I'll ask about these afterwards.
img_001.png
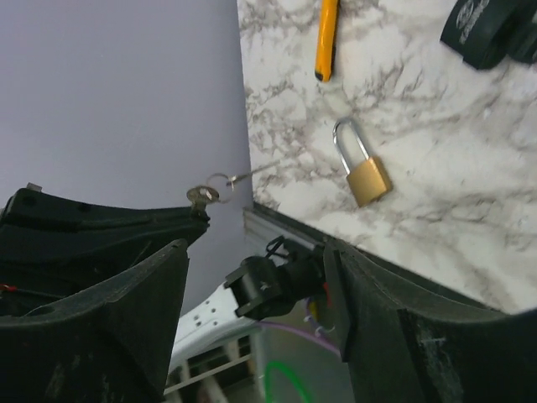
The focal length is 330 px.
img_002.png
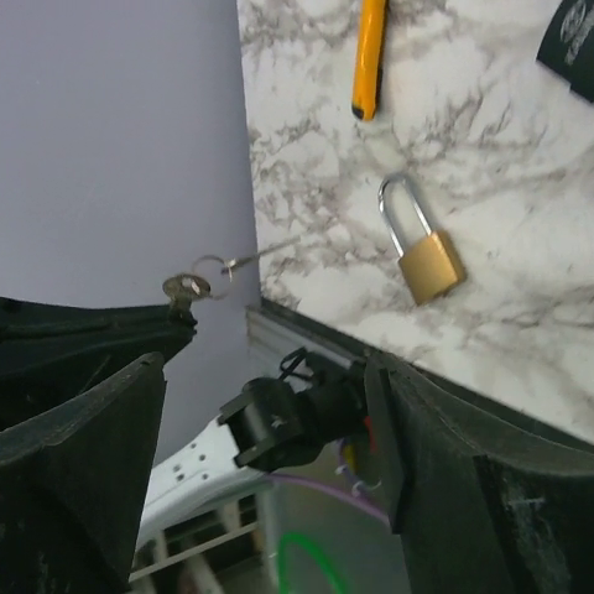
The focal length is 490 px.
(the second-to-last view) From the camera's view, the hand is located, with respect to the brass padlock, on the left.
